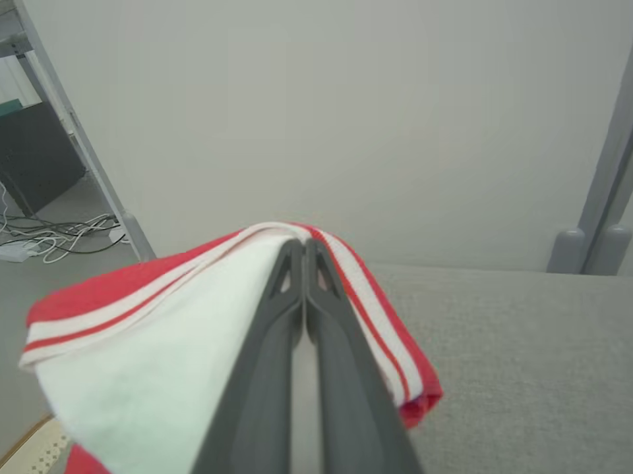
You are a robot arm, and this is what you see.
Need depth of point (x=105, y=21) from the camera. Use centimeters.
Approximately 53.3 cm

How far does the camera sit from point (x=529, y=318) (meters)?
Approximately 0.258 m

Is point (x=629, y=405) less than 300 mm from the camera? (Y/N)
Y

